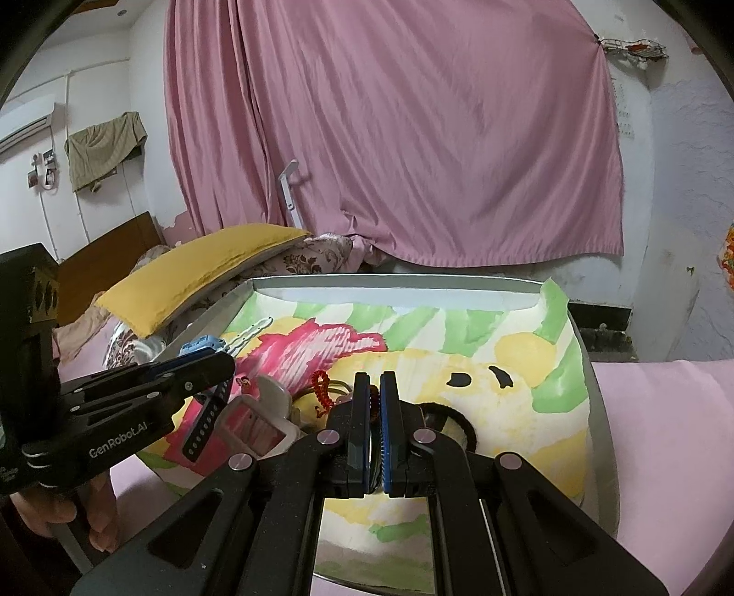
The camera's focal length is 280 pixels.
Operator: Taking depth into account, what's the distance between the white watch at column 257, row 427 and pixel column 464, row 159? Tell me briefly.
Robot: Approximately 1.148 m.
Operator: Between pixel column 556, row 393 and pixel column 270, row 111, how far is it? Tell me briefly.
Robot: Just about 1.562 m.
Operator: In terms of depth, which comes first from the camera: pixel column 458, row 182 or the white watch at column 257, row 427? Answer in a sentence.
Robot: That would be the white watch at column 257, row 427.
Operator: How far does pixel column 380, row 238 sit from pixel column 492, row 261? Tell me briefly.
Robot: Straight line: 0.529 m.
Operator: Depth check: which is nearer the camera, pixel column 556, row 393 or pixel column 270, row 111? Answer in a sentence.
Robot: That would be pixel column 556, row 393.
Operator: Which object has the greater depth, pixel column 518, row 139 or pixel column 464, row 159? Answer in a sentence.
Robot: I'd go with pixel column 464, row 159.
Operator: Depth to pixel column 380, row 238, please. Answer in a sentence.
Robot: The camera is 1.299 m from pixel column 380, row 238.
